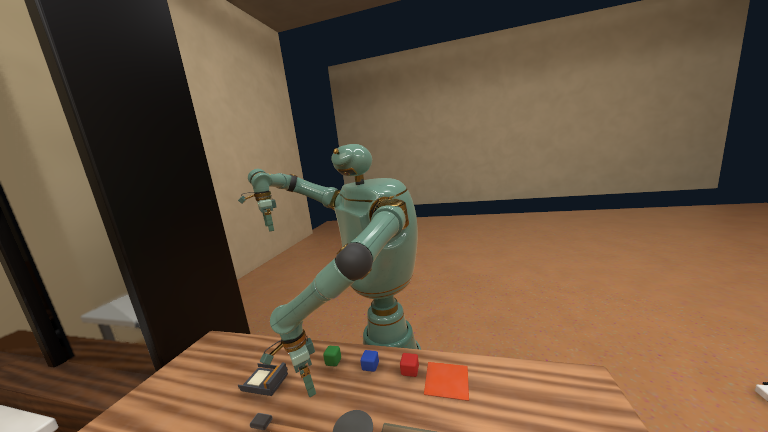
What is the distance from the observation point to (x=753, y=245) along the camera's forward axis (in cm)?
313.6

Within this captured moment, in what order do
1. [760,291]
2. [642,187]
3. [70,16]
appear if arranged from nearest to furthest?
[70,16] → [760,291] → [642,187]

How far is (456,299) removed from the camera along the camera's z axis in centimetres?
270.7

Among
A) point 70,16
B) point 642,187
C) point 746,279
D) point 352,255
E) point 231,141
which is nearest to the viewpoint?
point 352,255

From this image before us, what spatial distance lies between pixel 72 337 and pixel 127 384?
42.7cm

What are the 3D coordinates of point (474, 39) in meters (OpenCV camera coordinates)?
(2.074, -4.045, 6.232)

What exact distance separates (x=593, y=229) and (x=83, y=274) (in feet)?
17.802

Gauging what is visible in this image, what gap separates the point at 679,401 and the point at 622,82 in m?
6.683

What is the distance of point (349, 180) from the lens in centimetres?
785.7

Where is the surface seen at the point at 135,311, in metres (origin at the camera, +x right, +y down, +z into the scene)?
(-0.965, 0.371, 1.056)

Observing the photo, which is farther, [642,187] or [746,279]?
[642,187]

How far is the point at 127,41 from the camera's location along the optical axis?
102.9cm

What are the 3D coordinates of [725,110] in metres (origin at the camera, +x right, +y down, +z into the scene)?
(6.850, -2.116, 5.455)

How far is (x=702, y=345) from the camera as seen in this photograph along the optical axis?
1840 mm

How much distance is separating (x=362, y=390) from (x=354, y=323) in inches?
67.69

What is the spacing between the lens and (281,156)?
483.3 cm

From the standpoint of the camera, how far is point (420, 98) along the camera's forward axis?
683.3cm

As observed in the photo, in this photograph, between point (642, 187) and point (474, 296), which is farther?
point (642, 187)

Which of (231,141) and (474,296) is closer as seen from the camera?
(474,296)

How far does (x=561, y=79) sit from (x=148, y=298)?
25.203 ft

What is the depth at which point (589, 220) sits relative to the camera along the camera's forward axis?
182.00 inches

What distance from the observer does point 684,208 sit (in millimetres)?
4701

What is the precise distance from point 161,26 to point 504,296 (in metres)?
3.057
